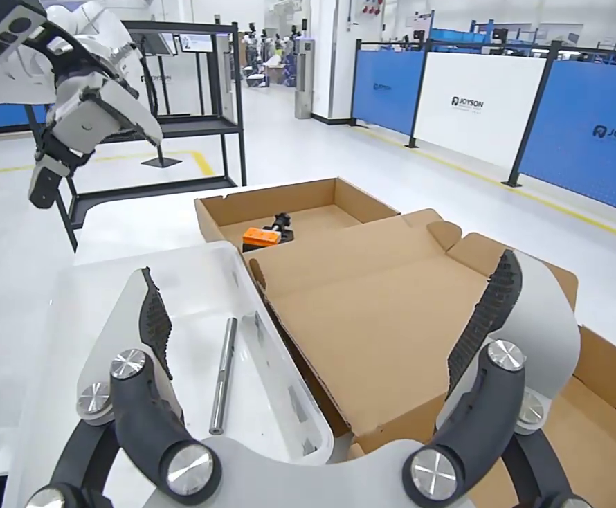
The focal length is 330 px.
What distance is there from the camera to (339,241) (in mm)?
516

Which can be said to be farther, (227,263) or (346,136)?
(346,136)

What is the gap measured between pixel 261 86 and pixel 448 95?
12.641 ft

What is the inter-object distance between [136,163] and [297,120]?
8.771 feet

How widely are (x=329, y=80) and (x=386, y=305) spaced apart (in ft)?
16.175

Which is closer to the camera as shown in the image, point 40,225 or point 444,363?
point 444,363

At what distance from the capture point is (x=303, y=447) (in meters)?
0.279

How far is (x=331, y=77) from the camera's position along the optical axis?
15.171 ft

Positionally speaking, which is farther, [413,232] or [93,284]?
[413,232]

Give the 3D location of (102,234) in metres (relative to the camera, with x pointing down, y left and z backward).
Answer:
(-0.032, 0.394, -0.645)

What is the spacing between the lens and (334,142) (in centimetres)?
414.0

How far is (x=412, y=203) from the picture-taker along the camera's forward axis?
2.630m

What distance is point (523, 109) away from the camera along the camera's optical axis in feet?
9.229

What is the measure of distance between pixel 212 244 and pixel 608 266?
241.1 centimetres

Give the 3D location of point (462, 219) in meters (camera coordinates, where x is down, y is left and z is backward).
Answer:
(-0.239, -1.098, -2.415)

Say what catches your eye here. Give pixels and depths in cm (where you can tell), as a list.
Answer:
- thin metal rod (224, 376): 36.4 cm
- clear plastic tray (278, 367)

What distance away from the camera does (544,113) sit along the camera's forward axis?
2.676m

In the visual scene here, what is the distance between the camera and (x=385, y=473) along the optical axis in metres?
0.061
